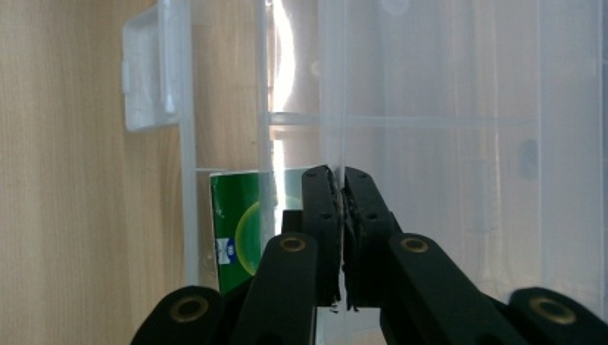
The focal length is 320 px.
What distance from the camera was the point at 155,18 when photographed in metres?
0.18

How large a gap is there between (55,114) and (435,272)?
0.27m

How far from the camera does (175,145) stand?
0.835 feet

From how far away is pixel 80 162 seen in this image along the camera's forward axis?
0.762 ft

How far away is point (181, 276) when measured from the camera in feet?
0.84

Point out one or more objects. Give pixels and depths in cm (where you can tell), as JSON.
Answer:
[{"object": "latch", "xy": [145, 71], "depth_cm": 19.0}, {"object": "packet", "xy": [239, 223], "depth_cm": 18.8}, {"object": "thin clear wall", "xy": [340, 106]}]

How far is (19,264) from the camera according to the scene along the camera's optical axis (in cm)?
22.0

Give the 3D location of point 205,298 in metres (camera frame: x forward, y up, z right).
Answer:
(0.058, -0.023, -0.018)

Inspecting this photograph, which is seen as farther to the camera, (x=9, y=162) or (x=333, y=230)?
(x=9, y=162)

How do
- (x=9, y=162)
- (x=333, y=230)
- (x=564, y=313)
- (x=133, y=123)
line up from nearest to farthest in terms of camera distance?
1. (x=564, y=313)
2. (x=333, y=230)
3. (x=133, y=123)
4. (x=9, y=162)

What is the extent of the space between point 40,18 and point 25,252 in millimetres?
165

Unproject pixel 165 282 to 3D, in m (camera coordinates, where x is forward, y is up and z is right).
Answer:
(0.251, -0.086, -0.108)

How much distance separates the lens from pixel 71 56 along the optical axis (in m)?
0.23

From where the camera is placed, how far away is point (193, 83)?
0.26 meters

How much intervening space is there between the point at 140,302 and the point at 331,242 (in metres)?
0.23

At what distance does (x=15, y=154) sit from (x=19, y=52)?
71 millimetres

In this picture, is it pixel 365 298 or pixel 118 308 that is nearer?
pixel 365 298

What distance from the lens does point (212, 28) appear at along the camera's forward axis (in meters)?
0.26
